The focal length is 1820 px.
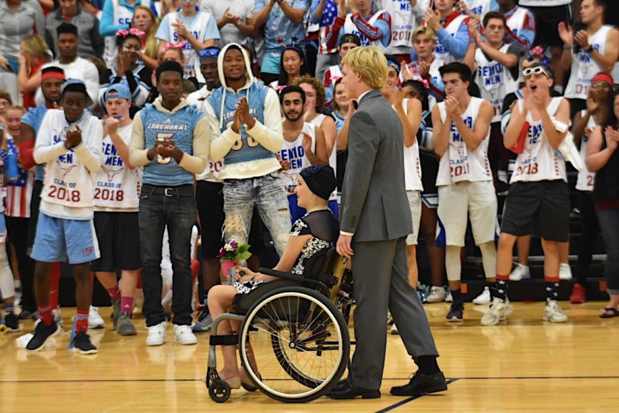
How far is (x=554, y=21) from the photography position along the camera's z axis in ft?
66.2

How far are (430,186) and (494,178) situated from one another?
3.62 feet

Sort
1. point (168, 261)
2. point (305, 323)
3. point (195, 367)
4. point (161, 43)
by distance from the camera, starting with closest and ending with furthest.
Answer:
point (305, 323) < point (195, 367) < point (168, 261) < point (161, 43)

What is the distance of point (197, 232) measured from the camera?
16.7 meters

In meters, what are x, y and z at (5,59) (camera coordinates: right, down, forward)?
(-3.36, -1.62, 20.12)

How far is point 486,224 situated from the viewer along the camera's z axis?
15123 millimetres

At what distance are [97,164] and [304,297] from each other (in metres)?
4.43

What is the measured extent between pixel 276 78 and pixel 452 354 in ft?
26.9

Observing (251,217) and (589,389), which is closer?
(589,389)

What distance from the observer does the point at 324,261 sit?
9548 mm

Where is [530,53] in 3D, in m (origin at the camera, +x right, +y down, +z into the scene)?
(2.25, -1.56, 18.55)

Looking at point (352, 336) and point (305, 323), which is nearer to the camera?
point (305, 323)

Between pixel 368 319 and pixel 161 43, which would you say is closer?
pixel 368 319

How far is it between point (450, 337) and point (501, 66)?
564 centimetres

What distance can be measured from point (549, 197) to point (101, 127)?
3.66 m

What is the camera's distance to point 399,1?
2012 cm

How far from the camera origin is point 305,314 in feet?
30.7

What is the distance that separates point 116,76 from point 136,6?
7.24ft

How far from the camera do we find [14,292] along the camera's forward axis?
1563 cm

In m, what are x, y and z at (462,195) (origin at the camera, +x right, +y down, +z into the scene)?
(1.28, -0.09, 15.23)

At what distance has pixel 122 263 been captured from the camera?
1470 centimetres

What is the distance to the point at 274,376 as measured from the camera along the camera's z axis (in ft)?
34.1

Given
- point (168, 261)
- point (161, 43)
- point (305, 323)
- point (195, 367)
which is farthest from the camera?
point (161, 43)
